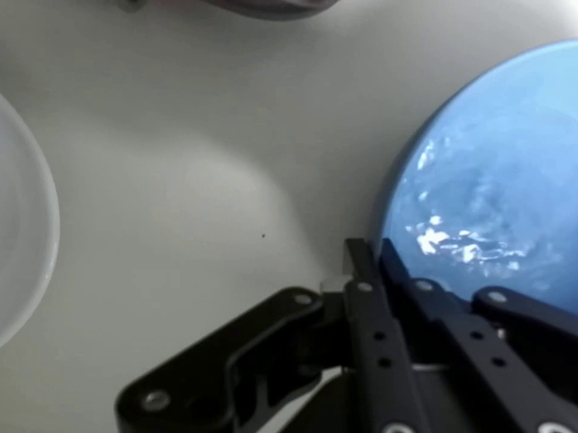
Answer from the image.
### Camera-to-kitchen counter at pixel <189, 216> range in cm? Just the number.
21.1

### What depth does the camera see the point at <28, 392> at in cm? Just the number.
21.4

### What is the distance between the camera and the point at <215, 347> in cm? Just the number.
10.0

